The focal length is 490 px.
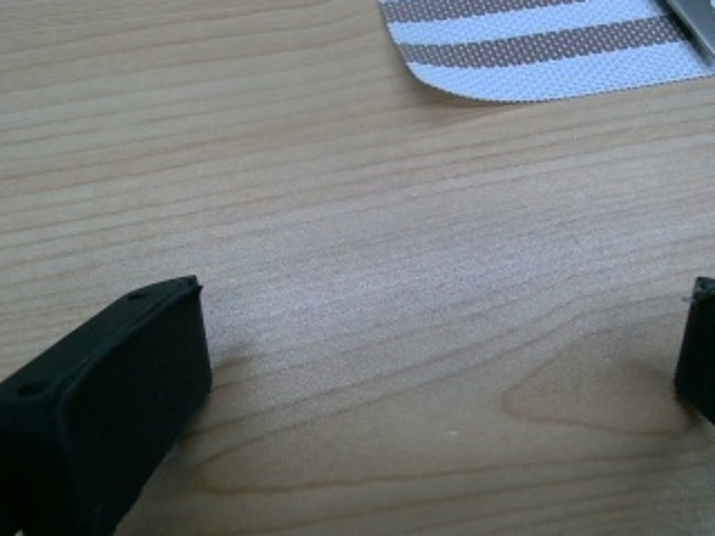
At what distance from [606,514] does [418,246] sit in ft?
0.21

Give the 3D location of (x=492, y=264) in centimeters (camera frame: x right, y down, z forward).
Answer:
(3.0, -0.1, 10.5)

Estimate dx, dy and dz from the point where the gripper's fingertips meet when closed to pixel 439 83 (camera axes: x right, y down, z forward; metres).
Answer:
(0.002, -0.053, 0.009)

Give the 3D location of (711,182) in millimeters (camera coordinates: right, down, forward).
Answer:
(87, -21, 112)

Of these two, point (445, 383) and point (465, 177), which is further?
point (465, 177)

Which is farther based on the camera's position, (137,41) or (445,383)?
(137,41)

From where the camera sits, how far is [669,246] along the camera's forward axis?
10.5cm

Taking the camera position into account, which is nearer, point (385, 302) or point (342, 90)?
point (385, 302)

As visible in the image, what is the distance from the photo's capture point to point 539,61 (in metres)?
0.13

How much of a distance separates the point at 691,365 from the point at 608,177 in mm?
53

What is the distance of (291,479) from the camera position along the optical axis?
88 mm

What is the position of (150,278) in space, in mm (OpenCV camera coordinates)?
(-44, 2, 108)

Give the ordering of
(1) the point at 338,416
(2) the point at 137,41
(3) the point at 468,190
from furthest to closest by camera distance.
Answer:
(2) the point at 137,41
(3) the point at 468,190
(1) the point at 338,416

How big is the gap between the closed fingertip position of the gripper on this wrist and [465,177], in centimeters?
3.0

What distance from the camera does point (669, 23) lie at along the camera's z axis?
13.5cm

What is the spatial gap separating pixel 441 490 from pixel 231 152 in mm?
90

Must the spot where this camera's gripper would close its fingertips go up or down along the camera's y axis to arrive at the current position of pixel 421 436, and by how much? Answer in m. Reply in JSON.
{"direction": "down", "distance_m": 0.025}

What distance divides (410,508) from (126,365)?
5.4 cm

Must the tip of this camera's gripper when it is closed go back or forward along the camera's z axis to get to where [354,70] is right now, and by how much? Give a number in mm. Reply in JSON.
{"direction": "forward", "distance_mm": 21}

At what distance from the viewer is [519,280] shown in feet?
0.34

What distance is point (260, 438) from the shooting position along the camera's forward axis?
9.2 cm

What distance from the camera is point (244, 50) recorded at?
0.453ft

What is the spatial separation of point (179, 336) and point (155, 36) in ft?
0.35

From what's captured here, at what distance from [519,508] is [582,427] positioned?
19 mm

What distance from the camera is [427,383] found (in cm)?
9.5

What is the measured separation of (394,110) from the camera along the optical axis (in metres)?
0.13

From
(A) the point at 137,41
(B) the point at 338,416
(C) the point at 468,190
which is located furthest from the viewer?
(A) the point at 137,41
